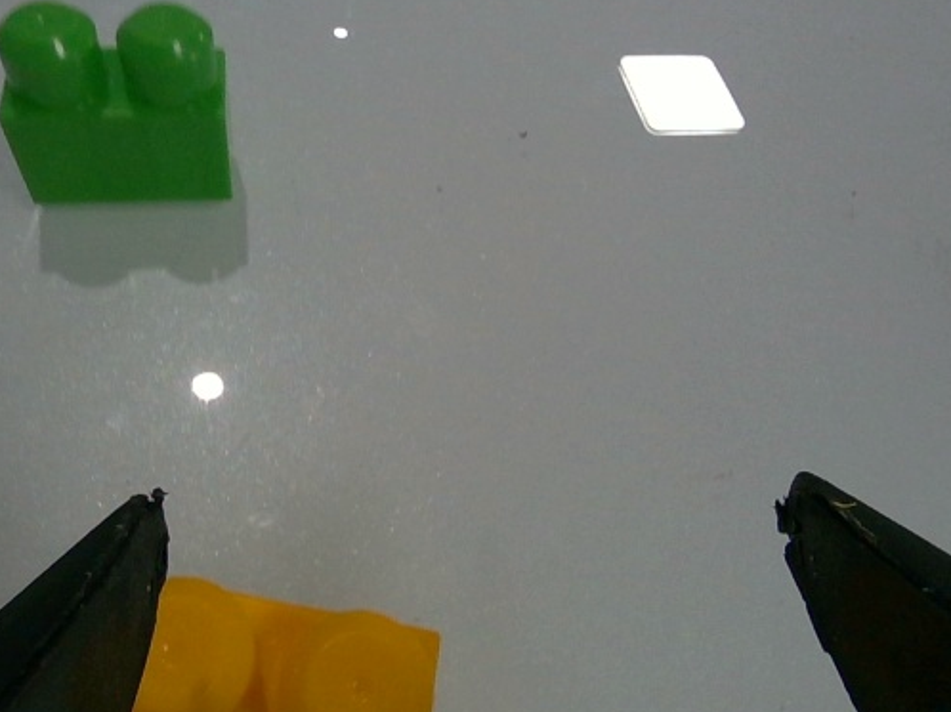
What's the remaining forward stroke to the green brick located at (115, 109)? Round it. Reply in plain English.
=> Depth-wise, along the approach, the green brick located at (115, 109) lies in front of the fingers by 14 cm.
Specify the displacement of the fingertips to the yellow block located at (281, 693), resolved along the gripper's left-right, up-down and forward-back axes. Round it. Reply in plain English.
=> The hand-frame displacement from the fingertips to the yellow block located at (281, 693) is 3 cm left, 5 cm down and 0 cm forward.
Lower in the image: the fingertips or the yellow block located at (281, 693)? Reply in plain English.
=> In the image, the yellow block located at (281, 693) appears lower than the fingertips.
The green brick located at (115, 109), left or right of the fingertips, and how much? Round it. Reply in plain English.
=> Compared with the fingertips, the green brick located at (115, 109) sits off to the side by 9 cm left.
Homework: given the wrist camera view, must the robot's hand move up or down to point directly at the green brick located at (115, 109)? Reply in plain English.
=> To point right at the green brick located at (115, 109), the image-frame shift for the gripper is up.
